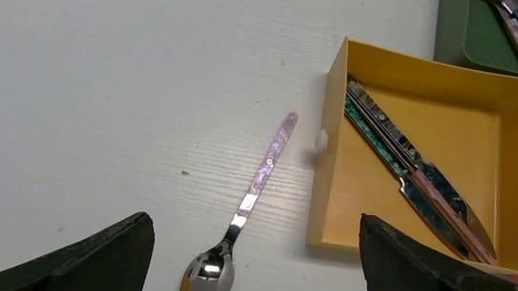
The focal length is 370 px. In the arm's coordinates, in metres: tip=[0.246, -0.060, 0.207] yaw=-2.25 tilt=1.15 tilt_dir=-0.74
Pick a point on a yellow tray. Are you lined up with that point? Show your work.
Yellow tray: pixel (474, 122)
Where the gripper would land if it went straight down: (233, 253)
Error right in the image ~ 0.252 m
Error up in the image ~ 0.139 m
Image right, in the arm's axes = (cos(yaw), sin(yaw)) = (cos(-2.25), sin(-2.25)) = (-0.628, -0.778)
Image up, in the arm's axes = (-sin(yaw), cos(yaw)) = (0.778, -0.628)
Move = error right * image right + error up * image up = 0.252 * (-0.628, -0.778) + 0.139 * (0.778, -0.628) = (-0.050, -0.283) m
Goal = tip + move = (0.246, -0.060) + (-0.050, -0.283) = (0.196, -0.343) m
Distance to move = sqrt((-0.050)**2 + (-0.283)**2) = 0.287 m
Lined up (within 0.02 m)? 0.287 >= 0.02, so no
